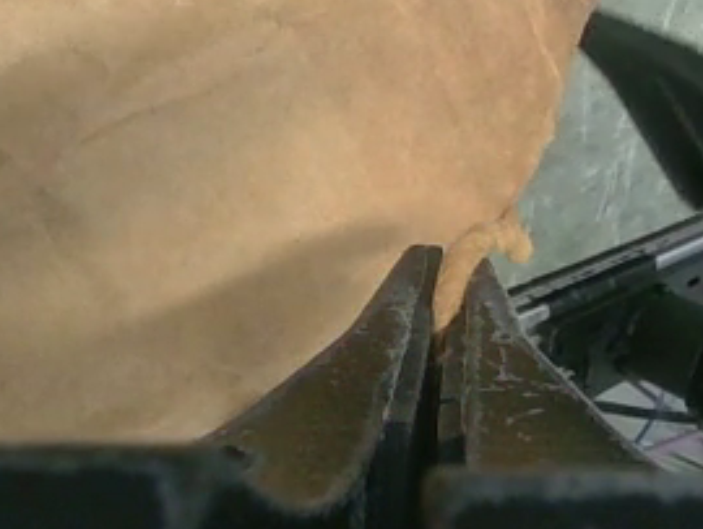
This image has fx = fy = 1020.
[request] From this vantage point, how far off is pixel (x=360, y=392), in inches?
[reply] About 3.7 inches.
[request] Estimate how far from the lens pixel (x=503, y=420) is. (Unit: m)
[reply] About 0.085 meters.
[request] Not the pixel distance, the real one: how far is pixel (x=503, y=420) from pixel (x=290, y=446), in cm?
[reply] About 1.7 centimeters.
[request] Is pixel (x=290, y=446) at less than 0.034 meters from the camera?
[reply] No.
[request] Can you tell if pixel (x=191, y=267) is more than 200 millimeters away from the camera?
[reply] No.
